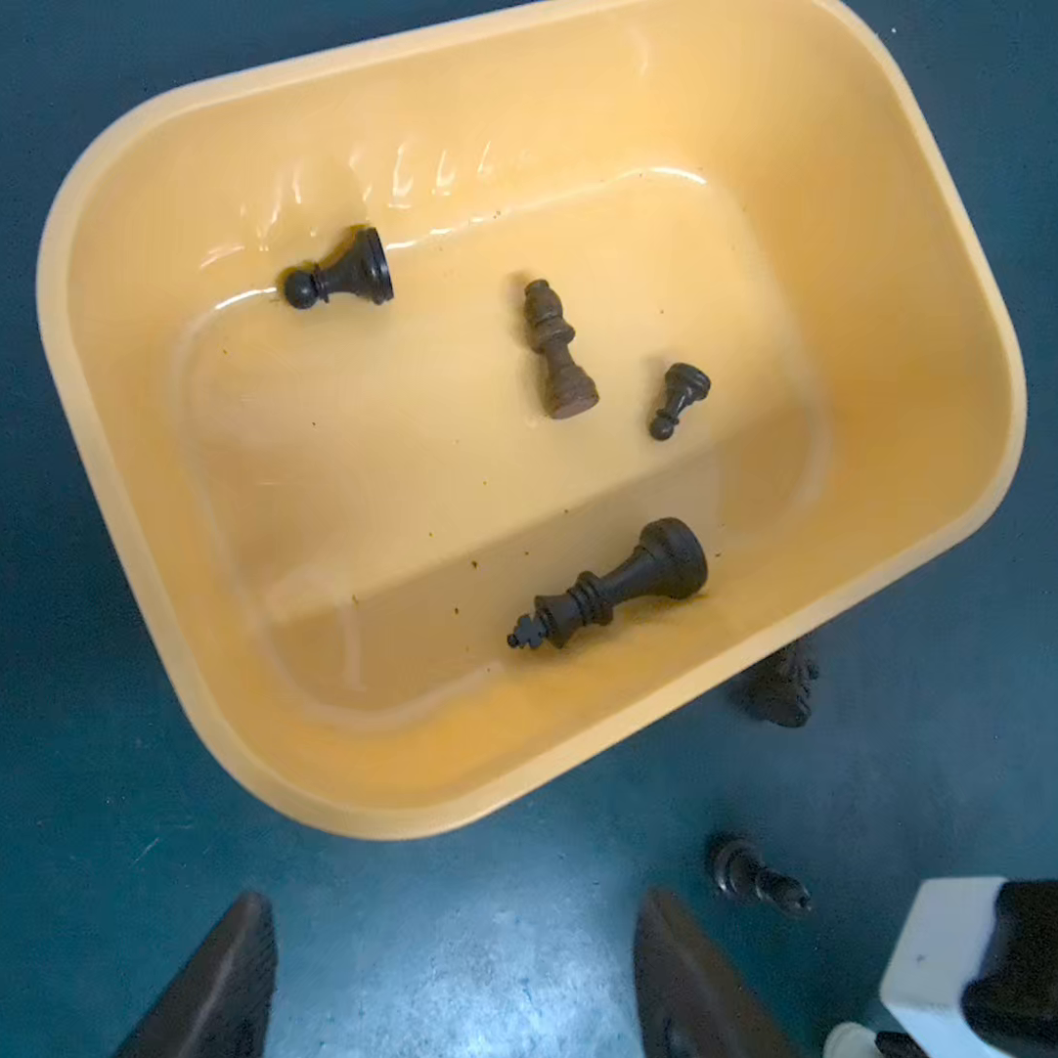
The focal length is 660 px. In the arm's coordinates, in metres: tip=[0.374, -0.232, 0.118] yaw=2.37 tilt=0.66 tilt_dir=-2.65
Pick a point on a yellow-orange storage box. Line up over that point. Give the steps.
Yellow-orange storage box: at (91, 335)
Where the gripper would land: (370, 808)
Error right in the picture ≈ -0.069 m
Error up in the picture ≈ 0.105 m
Picture right, in the arm's axes = (cos(yaw), sin(yaw)) = (cos(2.37), sin(2.37)) = (-0.717, 0.697)
Picture up, in the arm's axes = (-sin(yaw), cos(yaw)) = (-0.697, -0.717)
Move = error right × picture right + error up × picture up = -0.069 × (-0.717, 0.697) + 0.105 × (-0.697, -0.717) = (-0.024, -0.123) m
Target = tip + move = (0.374, -0.232) + (-0.024, -0.123) = (0.350, -0.355) m
Distance to move = √((-0.024)² + (-0.123)²) = 0.125 m
Lined up before the move (within 0.02 m)? 0.125 ≥ 0.02, so no
